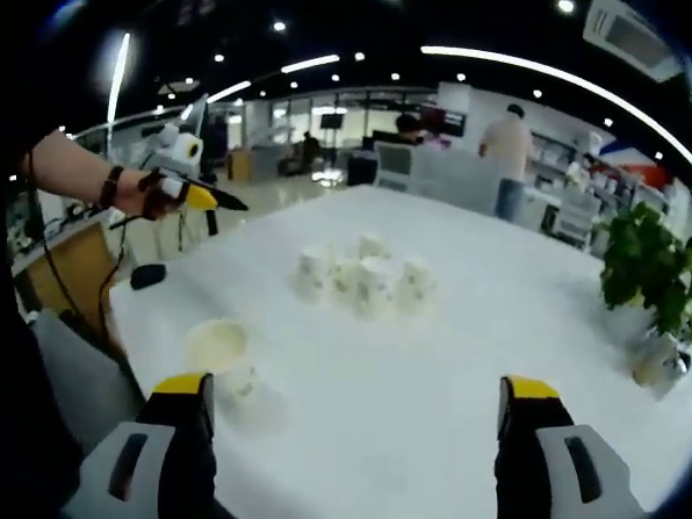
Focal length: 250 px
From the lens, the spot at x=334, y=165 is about 517.6cm away.
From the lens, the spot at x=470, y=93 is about 364.1cm away.
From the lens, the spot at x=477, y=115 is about 373.4cm away.
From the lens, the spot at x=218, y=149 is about 464.0cm away.
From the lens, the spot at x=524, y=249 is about 66.4cm away.
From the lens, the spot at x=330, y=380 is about 27.0cm away.
